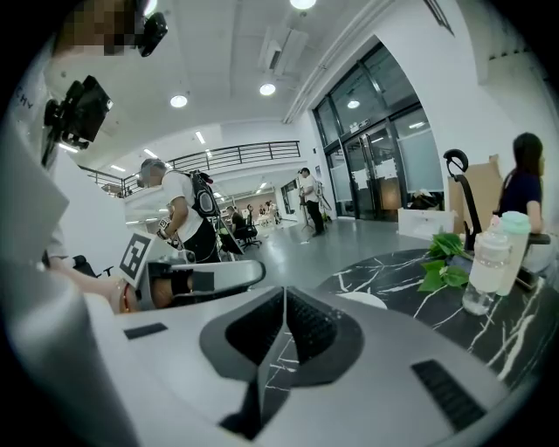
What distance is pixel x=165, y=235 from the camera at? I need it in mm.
roughly 921 mm
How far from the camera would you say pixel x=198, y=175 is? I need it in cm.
roughly 102.2 cm
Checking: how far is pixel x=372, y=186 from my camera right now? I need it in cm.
roughly 317.1 cm
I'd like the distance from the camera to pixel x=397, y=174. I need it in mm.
roughly 2394 mm
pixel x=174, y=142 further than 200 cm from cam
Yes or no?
yes
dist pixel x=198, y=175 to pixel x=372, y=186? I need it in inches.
roughly 154.0 in
